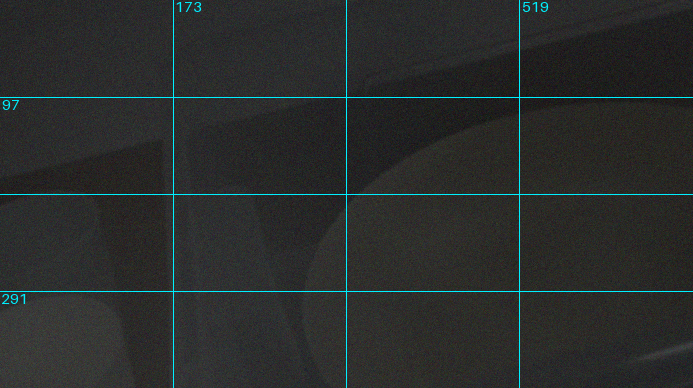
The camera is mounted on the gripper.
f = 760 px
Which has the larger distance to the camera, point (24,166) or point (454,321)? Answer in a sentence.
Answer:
That's point (24,166).
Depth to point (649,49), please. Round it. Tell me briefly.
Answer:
Roughly 17 in.
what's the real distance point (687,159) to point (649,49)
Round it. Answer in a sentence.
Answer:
My estimate is 4 in.
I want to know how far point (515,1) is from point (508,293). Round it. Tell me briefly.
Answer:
Best guess: 6 in.
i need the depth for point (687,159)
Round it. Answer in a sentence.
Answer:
I'd say 14 in.
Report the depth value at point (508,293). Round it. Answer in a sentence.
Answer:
It's 14 in away.
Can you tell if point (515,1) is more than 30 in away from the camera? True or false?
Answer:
false
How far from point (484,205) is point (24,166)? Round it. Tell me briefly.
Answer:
Looks like 16 in.
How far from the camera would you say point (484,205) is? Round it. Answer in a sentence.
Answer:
Point (484,205) sits about 15 in away.
